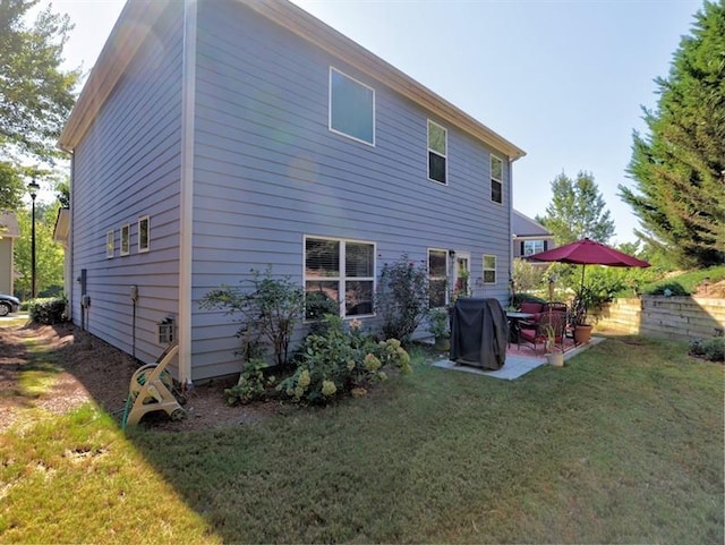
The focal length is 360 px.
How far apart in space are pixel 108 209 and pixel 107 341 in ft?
9.08

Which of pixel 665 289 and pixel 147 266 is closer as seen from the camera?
pixel 147 266

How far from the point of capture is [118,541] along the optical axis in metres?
2.04

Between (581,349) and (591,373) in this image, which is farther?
(581,349)

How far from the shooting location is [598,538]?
2053 mm

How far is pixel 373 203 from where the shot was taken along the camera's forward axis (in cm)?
711

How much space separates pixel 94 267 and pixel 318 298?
6.26 metres

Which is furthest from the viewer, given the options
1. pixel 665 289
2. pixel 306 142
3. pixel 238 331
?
pixel 665 289

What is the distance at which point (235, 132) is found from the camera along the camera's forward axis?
16.7 ft

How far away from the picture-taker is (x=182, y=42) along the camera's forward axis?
4805mm

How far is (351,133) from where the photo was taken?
267 inches

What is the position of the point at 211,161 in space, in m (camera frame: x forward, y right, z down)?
(4.82, -2.00, -1.47)

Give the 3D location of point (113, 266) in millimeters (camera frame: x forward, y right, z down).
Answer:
(7262, -4957, -113)

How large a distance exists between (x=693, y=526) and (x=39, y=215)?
129 feet

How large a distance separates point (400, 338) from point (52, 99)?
1197cm

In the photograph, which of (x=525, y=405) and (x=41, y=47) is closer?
(x=525, y=405)

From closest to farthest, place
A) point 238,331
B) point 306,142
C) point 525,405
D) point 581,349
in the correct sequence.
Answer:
1. point 525,405
2. point 238,331
3. point 306,142
4. point 581,349

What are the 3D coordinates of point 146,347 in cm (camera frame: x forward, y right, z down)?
(558, -330, 114)

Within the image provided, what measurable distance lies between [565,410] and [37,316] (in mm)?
14562

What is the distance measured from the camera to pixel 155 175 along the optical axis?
5.41 meters

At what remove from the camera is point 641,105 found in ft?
39.0

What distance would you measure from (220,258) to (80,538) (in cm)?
331

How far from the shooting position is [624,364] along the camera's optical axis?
606 centimetres
